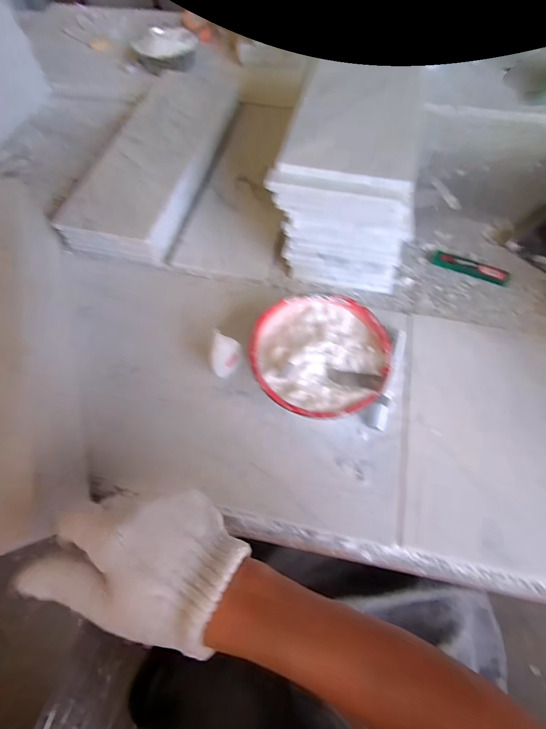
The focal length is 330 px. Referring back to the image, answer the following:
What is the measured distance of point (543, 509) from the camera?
364mm

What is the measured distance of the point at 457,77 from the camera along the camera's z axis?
2.727ft

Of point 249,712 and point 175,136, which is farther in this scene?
point 175,136

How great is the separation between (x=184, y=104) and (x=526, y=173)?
26.33 inches

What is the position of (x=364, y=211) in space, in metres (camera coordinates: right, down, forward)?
(0.109, -0.182, 0.390)

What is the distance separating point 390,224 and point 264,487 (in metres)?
0.345

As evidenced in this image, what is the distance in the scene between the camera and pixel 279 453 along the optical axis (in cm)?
38.3

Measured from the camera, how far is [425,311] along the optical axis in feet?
1.612

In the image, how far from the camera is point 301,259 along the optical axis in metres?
0.486

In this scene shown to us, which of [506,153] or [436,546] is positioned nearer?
[436,546]

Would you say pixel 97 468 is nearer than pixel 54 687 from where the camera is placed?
Yes

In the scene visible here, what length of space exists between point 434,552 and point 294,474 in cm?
17.0

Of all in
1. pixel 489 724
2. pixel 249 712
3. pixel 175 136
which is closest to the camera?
pixel 489 724

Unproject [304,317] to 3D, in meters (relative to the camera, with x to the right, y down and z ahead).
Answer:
(0.042, -0.062, 0.431)

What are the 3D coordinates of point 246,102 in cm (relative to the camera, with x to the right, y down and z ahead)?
(-5.7, -56.6, 70.8)

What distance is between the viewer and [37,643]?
964 mm

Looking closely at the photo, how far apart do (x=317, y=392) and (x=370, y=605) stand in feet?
0.784

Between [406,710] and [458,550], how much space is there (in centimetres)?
20.4

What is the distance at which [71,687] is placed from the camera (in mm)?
432

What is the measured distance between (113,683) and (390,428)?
1.604ft

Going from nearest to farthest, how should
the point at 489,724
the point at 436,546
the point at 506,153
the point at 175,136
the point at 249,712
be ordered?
1. the point at 489,724
2. the point at 249,712
3. the point at 436,546
4. the point at 175,136
5. the point at 506,153

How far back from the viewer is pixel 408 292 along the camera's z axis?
0.508 meters

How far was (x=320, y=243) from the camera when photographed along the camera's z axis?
45.4 cm
